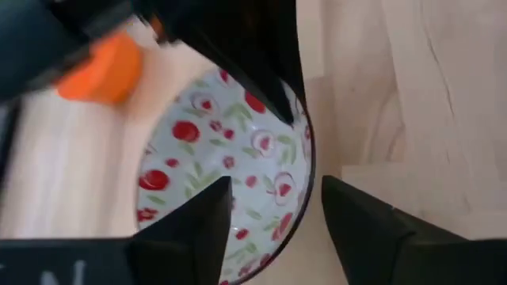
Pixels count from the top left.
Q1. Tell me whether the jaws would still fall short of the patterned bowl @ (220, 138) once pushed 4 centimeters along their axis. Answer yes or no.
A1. Yes

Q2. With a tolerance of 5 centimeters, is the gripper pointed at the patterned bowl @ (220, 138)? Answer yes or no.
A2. Yes

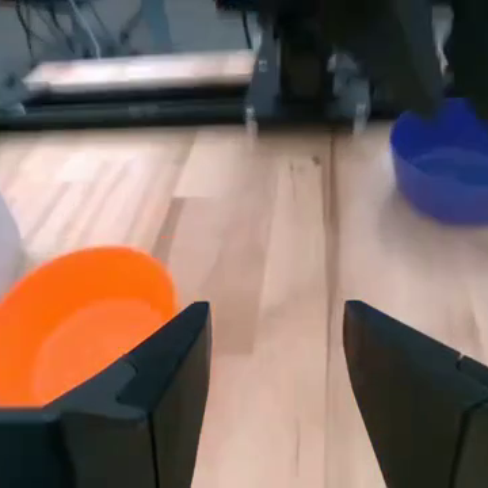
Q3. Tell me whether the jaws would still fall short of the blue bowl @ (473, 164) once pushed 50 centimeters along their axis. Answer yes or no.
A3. No

